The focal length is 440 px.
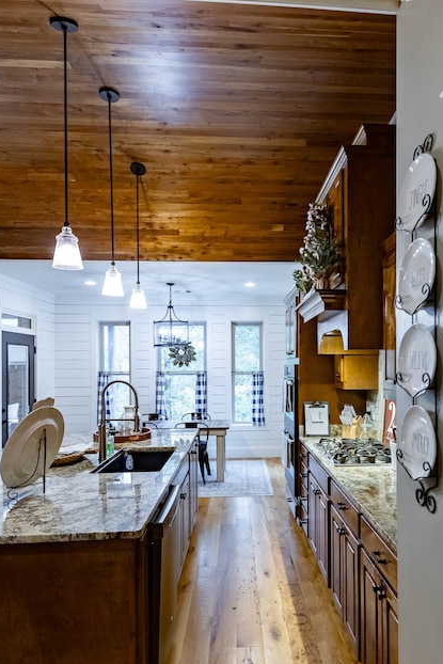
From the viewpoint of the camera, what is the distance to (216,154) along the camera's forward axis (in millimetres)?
3535

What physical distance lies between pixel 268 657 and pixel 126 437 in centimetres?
187

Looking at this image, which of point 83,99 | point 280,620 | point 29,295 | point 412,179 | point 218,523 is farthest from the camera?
point 29,295

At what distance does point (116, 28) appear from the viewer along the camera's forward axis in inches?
96.4

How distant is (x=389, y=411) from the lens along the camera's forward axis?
3.20m

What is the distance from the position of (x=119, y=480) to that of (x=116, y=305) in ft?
18.1

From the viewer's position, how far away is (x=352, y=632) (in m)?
2.21

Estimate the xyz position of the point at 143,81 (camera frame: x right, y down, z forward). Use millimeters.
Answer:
(-465, -1533, 2870)

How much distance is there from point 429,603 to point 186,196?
357cm

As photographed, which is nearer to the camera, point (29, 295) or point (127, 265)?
point (127, 265)

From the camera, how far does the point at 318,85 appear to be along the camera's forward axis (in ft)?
9.16

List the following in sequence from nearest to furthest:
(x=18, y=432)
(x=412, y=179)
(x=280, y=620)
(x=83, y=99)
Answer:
(x=412, y=179) < (x=18, y=432) < (x=280, y=620) < (x=83, y=99)

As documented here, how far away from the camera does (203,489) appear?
5635 millimetres

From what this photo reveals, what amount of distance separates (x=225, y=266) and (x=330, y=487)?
124 inches

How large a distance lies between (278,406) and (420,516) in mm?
6401

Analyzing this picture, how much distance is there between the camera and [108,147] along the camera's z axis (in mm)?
3548

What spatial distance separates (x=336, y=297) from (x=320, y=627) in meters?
2.00

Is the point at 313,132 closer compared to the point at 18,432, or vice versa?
the point at 18,432

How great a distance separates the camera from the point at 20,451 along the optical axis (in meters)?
2.14

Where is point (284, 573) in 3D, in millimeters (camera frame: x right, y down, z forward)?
(487, 1853, 3213)

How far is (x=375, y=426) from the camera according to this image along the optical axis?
142 inches

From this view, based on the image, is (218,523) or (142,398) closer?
(218,523)

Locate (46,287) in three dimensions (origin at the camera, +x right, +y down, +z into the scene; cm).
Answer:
(-260, -64, 694)
